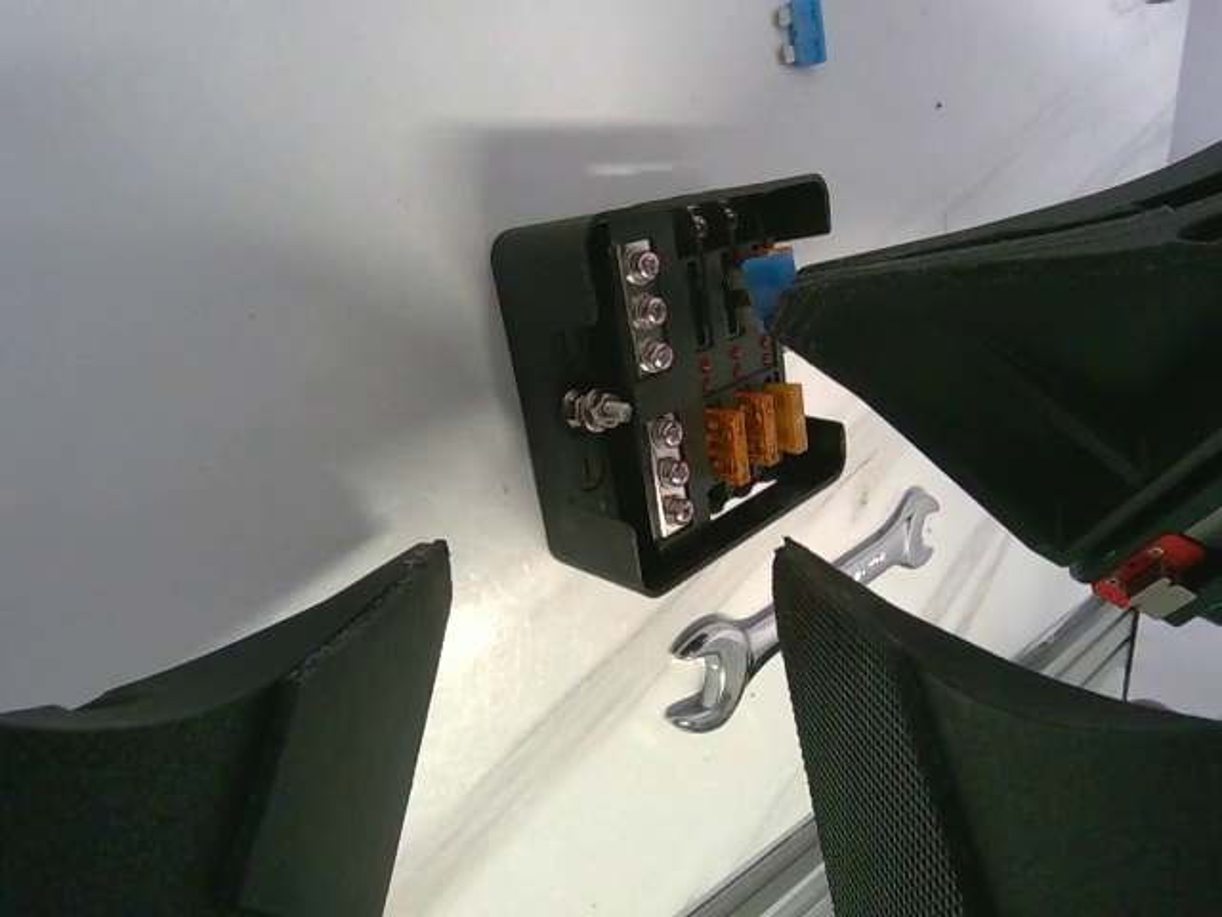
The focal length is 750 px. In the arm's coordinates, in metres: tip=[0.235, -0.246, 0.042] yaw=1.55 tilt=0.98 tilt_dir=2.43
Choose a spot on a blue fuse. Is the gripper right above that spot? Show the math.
Blue fuse: pixel (799, 27)
Spot straight below the gripper: (481, 518)
Offset right in the image ≈ 0.115 m
Offset up in the image ≈ 0.132 m
Image right, in the arm's axes = (cos(yaw), sin(yaw)) = (cos(1.55), sin(1.55)) = (0.021, 1.000)
Image up, in the arm's axes = (-sin(yaw), cos(yaw)) = (-1.000, 0.021)
Move = offset right × image right + offset up × image up = 0.115 × (0.021, 1.000) + 0.132 × (-1.000, 0.021) = (-0.130, 0.118) m
Target = tip + move = (0.235, -0.246) + (-0.130, 0.118) = (0.105, -0.128) m
Distance to move = √((-0.130)² + 0.118²) = 0.176 m
Lined up (within 0.02 m)? 0.176 ≥ 0.02, so no
